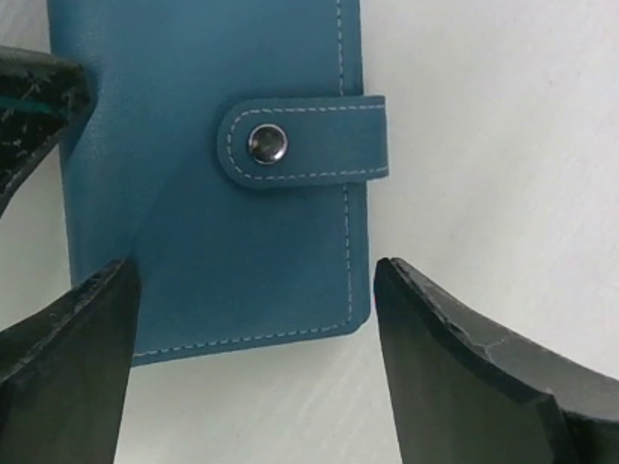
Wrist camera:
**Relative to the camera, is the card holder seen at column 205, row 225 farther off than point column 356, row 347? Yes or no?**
No

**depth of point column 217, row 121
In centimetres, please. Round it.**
Its depth is about 15 centimetres.

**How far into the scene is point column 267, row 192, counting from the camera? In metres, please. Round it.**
Roughly 0.16 metres.

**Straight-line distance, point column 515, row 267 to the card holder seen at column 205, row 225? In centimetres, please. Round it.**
Roughly 10 centimetres in a straight line.

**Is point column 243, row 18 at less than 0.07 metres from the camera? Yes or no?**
No

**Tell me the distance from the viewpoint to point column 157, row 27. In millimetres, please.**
Its depth is about 145 millimetres.

